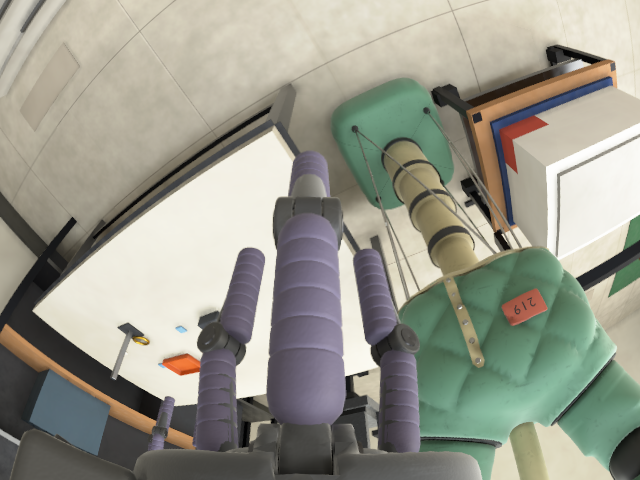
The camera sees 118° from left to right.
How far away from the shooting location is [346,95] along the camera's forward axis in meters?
1.24

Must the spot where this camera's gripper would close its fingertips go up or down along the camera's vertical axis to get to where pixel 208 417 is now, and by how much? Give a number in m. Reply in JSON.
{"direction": "down", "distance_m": 0.053}

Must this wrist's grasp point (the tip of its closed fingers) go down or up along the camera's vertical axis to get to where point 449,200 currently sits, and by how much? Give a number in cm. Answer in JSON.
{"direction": "up", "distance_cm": 11.9}

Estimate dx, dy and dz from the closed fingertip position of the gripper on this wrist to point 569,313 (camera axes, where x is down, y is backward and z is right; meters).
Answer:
(0.104, -0.208, 0.368)

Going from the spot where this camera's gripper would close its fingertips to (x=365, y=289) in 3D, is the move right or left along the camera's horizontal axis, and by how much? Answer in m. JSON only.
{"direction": "right", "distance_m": 0.024}

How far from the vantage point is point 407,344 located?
10.9 cm

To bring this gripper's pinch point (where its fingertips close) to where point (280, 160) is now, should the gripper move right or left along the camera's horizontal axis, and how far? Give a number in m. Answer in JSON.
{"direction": "left", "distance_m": 0.080}

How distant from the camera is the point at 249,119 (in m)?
1.14

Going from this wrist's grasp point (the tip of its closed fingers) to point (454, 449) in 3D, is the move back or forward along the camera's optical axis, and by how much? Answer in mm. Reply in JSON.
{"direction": "forward", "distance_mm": 225}

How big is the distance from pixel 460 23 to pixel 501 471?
4278mm

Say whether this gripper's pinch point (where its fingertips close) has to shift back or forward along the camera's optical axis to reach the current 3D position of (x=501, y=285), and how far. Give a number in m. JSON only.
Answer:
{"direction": "forward", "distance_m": 0.307}

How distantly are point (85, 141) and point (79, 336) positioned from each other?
1011 mm

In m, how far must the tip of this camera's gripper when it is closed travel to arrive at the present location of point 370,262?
0.03

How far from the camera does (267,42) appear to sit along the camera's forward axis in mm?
1078

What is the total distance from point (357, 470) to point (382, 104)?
1.21 metres

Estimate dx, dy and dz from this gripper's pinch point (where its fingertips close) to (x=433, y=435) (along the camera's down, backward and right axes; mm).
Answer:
(290, -247, 175)

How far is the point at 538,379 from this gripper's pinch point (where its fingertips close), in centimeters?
40.8

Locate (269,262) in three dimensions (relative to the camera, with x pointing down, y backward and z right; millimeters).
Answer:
(61, -833, -137)

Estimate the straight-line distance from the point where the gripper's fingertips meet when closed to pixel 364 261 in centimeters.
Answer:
2.7

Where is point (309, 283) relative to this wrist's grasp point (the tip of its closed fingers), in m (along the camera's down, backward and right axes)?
(0.005, 0.076, 0.003)
